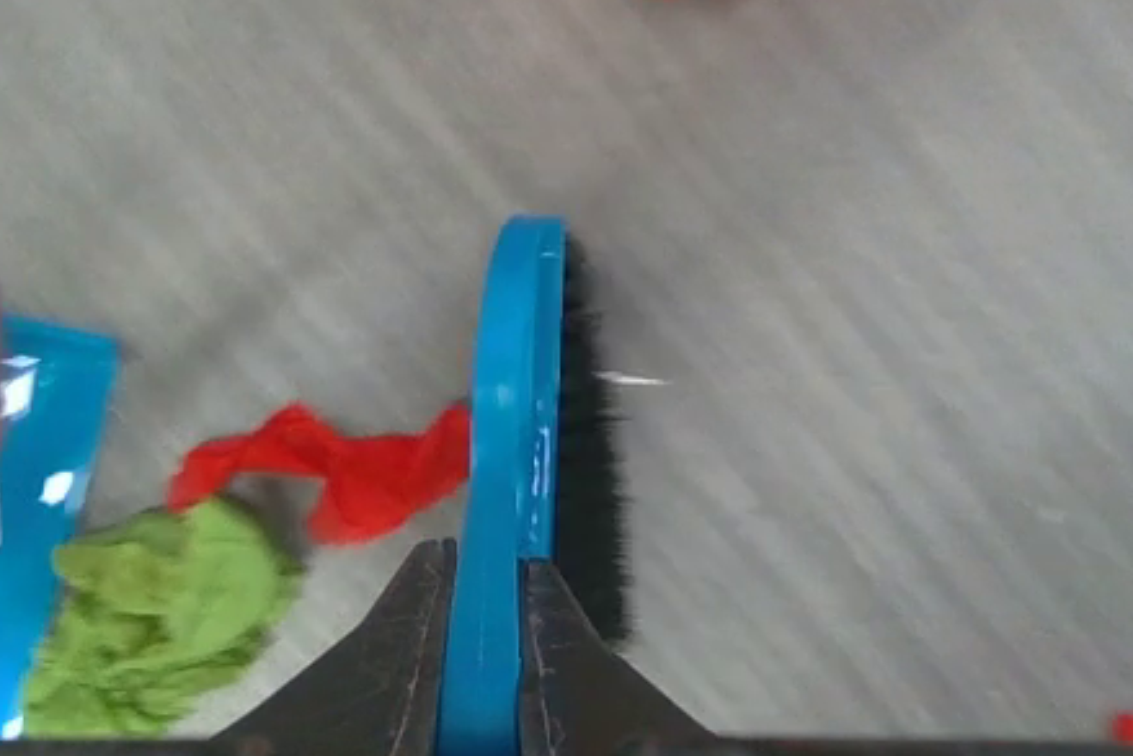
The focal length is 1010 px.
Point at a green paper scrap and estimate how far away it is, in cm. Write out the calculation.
Pixel: (166, 610)
Opposite edges: (58, 617), (277, 617)
Size in the image = 277 - 58 = 219 px
Real size ~ 4.7 cm
Distance from the camera = focal length * real size / size in the image = 1010 * 4.7 / 219 = 21.7 cm
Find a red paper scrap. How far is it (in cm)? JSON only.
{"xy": [331, 470], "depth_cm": 23.1}
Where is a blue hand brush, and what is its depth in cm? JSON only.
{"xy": [525, 427], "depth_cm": 15.0}
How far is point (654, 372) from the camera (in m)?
0.23
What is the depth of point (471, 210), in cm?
23.1
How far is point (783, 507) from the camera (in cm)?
23.9
